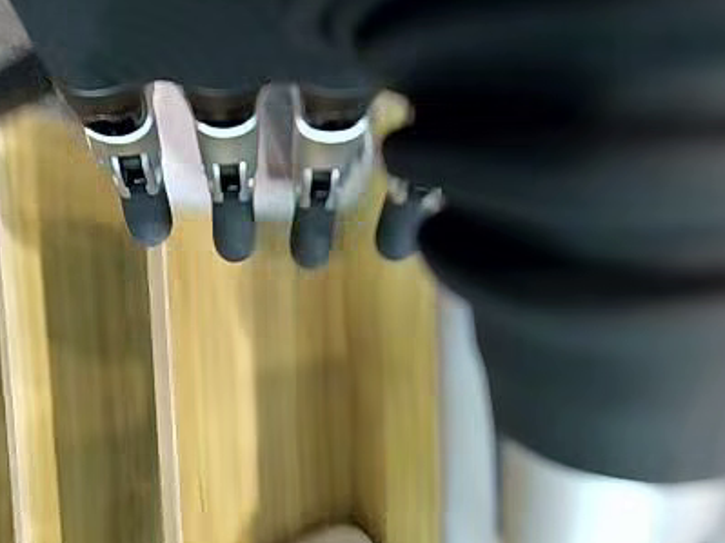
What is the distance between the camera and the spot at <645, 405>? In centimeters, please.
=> ~6.6 cm
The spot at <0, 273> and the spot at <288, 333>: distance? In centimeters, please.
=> ~20.6 cm
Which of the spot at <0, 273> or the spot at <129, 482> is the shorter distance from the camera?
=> the spot at <0, 273>
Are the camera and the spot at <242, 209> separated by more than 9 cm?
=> yes
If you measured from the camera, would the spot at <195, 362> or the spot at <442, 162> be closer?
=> the spot at <442, 162>
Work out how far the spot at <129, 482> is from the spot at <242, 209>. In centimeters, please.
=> ~38.6 cm
